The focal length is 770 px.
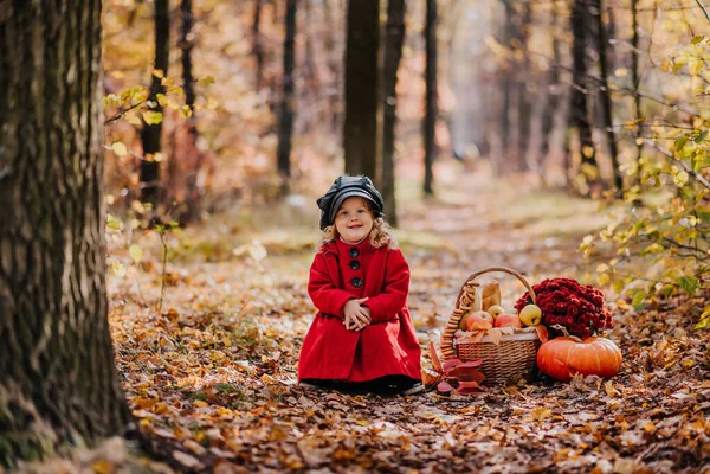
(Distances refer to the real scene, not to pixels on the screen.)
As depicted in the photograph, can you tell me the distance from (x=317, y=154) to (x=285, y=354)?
22.4 meters

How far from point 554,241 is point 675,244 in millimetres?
7149

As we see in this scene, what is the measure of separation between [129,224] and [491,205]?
60.4 feet

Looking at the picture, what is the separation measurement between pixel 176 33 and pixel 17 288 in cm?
1286

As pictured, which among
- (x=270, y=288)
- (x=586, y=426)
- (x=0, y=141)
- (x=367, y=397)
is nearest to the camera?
(x=0, y=141)

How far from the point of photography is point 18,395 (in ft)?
9.86

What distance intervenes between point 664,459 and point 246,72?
69.6 feet

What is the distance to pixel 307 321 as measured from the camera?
7410mm

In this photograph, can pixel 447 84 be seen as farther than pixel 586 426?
Yes

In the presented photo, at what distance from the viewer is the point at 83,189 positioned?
10.7 ft

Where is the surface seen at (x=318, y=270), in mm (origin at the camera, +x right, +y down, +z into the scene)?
(-254, 237, 5422)

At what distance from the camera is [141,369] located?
511 cm

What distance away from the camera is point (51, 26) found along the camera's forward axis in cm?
311

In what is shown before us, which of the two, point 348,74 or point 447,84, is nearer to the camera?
point 348,74

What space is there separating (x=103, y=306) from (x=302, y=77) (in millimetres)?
21475

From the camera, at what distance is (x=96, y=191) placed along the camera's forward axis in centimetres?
333

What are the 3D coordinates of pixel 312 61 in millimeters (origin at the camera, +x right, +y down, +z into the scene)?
(-1627, -6807, 29844)

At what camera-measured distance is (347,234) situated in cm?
534

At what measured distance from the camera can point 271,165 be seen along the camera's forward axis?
2250 cm

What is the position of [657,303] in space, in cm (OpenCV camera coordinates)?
(288, 64, 733)

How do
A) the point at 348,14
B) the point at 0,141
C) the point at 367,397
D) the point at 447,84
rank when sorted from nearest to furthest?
the point at 0,141
the point at 367,397
the point at 348,14
the point at 447,84

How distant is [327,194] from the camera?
5379mm

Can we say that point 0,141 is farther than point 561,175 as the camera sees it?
No
